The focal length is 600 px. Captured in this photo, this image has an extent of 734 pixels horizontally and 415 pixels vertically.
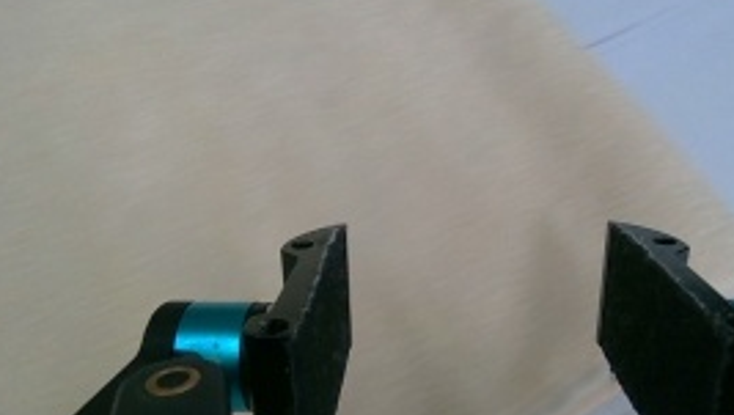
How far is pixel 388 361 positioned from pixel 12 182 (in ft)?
0.43

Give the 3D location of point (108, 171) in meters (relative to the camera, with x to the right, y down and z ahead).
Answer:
(-0.082, -0.011, 0.199)

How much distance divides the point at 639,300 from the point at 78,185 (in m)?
0.17

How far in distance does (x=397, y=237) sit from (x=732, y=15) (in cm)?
17.0

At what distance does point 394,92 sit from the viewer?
0.21 meters

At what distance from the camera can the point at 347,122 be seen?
207 millimetres

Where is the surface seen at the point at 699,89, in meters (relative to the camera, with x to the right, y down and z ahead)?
(0.122, -0.044, 0.213)

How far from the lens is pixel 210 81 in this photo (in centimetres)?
21.8

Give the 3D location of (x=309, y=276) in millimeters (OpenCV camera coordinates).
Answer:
(-8, 10, 87)

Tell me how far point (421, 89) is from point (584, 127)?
0.191 feet

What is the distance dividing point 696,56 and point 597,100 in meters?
0.05

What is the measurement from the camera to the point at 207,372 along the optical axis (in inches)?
2.79

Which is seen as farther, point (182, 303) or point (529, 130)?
point (529, 130)

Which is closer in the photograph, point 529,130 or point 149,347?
point 149,347

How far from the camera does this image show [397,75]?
219mm

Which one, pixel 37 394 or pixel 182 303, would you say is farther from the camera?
pixel 37 394

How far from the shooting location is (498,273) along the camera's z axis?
6.93 inches

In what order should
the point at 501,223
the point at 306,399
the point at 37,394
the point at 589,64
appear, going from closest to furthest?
the point at 306,399 → the point at 37,394 → the point at 501,223 → the point at 589,64

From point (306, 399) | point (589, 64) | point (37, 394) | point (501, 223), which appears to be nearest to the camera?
point (306, 399)

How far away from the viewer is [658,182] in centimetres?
19.2

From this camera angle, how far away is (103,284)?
0.582 feet

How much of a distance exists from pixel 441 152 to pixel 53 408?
5.29 inches

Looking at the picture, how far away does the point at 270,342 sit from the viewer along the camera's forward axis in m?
0.07
